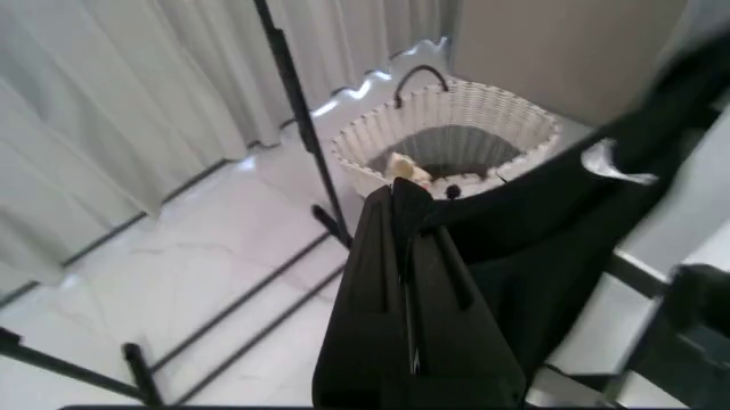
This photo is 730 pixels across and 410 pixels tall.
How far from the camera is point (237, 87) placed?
1400 millimetres

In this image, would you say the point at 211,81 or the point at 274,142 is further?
the point at 274,142

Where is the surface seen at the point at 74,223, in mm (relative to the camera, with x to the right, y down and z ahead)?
(-1040, 60, 1318)

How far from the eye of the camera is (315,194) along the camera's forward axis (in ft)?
4.684

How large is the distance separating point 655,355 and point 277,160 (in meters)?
1.385

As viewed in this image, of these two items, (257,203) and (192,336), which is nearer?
(192,336)

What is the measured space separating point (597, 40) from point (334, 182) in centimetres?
105.1

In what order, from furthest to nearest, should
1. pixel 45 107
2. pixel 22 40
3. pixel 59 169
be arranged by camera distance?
pixel 59 169 → pixel 45 107 → pixel 22 40

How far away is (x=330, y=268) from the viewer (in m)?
1.213

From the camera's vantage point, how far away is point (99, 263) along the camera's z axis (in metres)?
1.346

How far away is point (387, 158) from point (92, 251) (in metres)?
1.173

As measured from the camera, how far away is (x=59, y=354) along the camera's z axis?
1.143 metres

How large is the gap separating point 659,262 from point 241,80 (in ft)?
4.656

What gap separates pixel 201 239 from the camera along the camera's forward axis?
1360mm

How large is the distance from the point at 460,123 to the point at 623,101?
28.45 inches

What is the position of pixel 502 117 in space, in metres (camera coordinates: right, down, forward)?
(0.365, -0.236, 0.975)

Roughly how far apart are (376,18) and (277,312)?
128.5 centimetres

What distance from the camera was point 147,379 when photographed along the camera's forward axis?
1037mm

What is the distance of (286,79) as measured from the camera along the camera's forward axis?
754 millimetres

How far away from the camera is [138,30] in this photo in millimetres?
1127

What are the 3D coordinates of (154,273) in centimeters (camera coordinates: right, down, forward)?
(-73.2, 23.4, 128.8)

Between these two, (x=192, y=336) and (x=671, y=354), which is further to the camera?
(x=192, y=336)

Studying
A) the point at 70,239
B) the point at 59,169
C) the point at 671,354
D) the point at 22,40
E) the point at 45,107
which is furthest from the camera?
the point at 70,239
